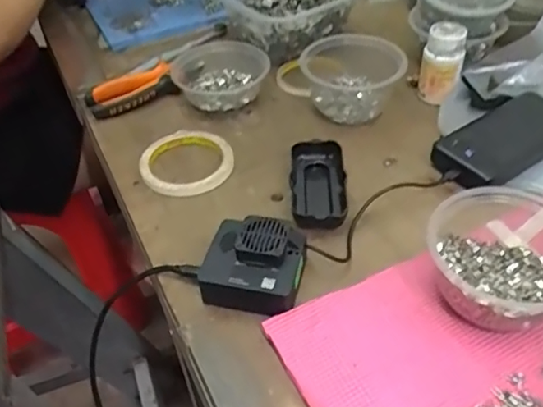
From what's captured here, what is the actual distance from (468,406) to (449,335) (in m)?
0.060

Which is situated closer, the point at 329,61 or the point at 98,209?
the point at 329,61

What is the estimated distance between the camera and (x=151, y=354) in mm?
1084

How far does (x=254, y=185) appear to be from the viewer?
57.0 centimetres

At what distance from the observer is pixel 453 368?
40.2 cm

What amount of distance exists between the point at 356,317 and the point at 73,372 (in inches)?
29.91

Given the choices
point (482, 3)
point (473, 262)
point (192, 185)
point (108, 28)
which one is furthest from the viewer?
point (108, 28)

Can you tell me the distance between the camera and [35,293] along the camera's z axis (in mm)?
825

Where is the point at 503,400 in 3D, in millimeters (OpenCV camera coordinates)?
(158, 134, 378)

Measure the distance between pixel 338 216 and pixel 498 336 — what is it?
0.538 feet

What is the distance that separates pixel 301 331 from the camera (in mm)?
429

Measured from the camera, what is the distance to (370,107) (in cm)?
63.4

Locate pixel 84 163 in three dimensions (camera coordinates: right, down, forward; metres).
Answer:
(-0.294, -0.062, 0.872)

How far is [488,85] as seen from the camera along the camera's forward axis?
648 millimetres

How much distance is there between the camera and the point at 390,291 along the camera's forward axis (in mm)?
452

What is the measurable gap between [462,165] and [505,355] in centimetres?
19.5

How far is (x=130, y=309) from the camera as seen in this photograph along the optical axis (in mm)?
1331

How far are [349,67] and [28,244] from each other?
48.6 centimetres

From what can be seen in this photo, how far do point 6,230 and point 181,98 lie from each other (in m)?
0.287

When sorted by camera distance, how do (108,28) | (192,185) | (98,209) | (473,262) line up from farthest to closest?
1. (98,209)
2. (108,28)
3. (192,185)
4. (473,262)

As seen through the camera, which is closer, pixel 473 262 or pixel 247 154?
pixel 473 262

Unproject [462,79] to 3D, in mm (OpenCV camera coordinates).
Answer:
(219, -142, 643)
